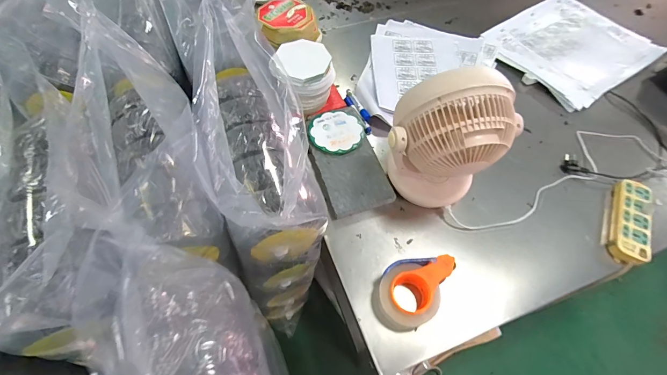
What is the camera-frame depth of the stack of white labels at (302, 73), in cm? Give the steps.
Edge pixels: (284, 43), (317, 111)
Real span across the view ≈ 19.9 cm
Apparent span = √((317 - 284)² + (111 - 43)²) = 76 px
Focal length ≈ 340 px
Depth = focal length · real span / apparent span = 340 · 19.9 / 76 = 89.0 cm
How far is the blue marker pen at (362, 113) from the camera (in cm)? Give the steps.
Edge pixels: (346, 95), (371, 132)
Real span across the view ≈ 12.5 cm
Apparent span = √((371 - 346)² + (132 - 95)²) = 45 px
Depth = focal length · real span / apparent span = 340 · 12.5 / 45 = 94.4 cm
